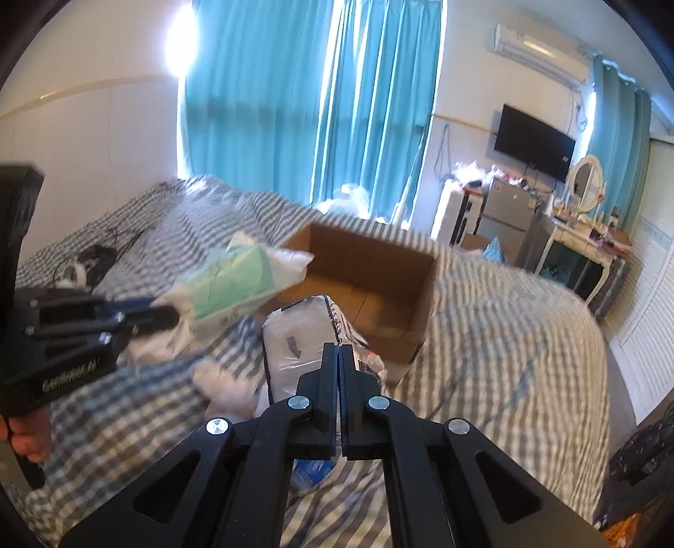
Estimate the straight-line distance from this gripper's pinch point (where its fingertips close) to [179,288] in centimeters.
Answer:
11.9

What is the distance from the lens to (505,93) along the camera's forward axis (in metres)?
1.319

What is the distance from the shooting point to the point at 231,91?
1.015m

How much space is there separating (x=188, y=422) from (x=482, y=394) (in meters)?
0.344

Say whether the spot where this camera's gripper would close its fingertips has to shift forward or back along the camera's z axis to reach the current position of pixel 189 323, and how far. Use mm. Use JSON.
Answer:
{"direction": "forward", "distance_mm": 33}

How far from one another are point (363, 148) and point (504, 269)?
6.382 feet

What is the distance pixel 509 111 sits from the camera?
52.97 inches

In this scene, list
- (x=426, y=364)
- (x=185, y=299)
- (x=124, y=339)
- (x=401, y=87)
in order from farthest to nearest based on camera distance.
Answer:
(x=401, y=87) > (x=426, y=364) > (x=185, y=299) > (x=124, y=339)

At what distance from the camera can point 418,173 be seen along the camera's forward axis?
2049mm

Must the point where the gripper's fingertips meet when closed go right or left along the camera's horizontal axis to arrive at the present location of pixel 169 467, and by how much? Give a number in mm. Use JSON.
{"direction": "left", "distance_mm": 44}

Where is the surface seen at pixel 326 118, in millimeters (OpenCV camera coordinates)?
(-91, -1475, 1988)

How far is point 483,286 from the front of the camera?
51.4 centimetres

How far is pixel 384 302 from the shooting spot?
0.449m

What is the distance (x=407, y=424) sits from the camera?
0.065 meters

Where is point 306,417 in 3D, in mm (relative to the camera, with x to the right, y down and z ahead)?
(-10, 42, 73)

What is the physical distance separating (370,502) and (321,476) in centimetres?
5.4

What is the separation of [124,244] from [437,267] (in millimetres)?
772

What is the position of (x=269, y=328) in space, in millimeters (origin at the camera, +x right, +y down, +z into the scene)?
(-40, 27, 152)

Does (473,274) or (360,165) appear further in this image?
(360,165)

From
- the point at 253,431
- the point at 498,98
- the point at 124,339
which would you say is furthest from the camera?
the point at 498,98

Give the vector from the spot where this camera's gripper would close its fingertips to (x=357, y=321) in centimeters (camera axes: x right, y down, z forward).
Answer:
(3.2, 2.4, 28.5)

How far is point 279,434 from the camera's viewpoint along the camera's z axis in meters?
0.062

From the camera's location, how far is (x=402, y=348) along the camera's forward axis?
0.270m

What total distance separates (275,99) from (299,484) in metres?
1.839

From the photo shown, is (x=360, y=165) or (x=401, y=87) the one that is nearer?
(x=401, y=87)

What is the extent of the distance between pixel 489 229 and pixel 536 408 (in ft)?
5.832
